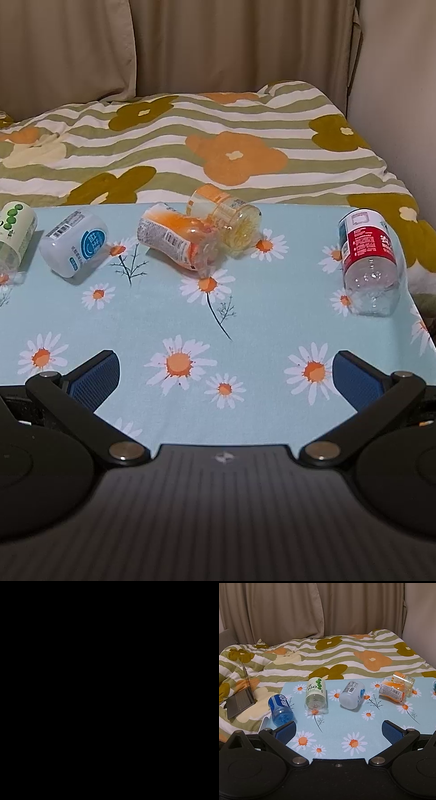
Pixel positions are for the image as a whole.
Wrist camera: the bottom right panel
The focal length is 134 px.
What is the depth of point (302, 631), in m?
1.32
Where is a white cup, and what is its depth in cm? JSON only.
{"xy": [352, 694], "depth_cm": 35.9}
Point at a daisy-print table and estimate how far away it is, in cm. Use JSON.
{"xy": [359, 725], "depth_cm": 34.8}
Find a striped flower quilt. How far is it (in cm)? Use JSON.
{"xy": [341, 655], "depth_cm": 93.7}
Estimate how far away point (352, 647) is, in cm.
103.2
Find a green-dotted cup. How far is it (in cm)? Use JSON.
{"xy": [315, 695], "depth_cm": 36.3}
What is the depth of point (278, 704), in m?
0.34
